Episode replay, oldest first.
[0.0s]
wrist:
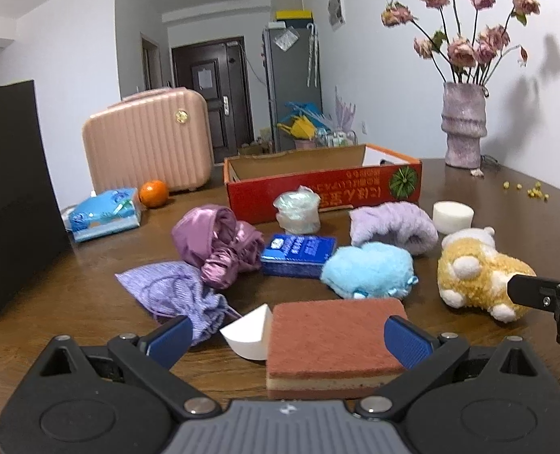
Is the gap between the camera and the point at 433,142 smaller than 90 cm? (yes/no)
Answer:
no
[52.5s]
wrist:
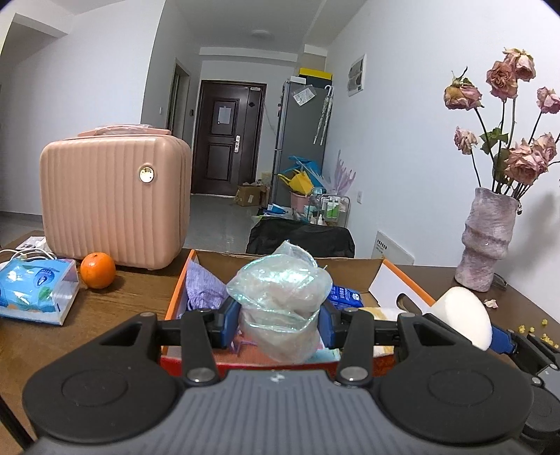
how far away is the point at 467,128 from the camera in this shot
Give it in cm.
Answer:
approximately 75.5 cm
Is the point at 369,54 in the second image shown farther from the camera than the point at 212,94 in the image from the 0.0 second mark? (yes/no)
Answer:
no
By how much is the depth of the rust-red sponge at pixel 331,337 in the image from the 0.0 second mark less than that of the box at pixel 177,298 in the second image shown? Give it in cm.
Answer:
7.0 cm
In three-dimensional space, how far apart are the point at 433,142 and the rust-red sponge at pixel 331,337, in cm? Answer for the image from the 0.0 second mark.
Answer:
approximately 130.1 cm
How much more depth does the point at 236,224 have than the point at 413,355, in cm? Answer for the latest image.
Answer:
approximately 322.1 cm
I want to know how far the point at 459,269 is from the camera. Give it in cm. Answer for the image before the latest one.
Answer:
approximately 21.4 cm
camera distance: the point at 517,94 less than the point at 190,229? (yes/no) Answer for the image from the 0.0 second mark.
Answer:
no
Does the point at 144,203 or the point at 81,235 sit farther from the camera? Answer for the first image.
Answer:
the point at 144,203
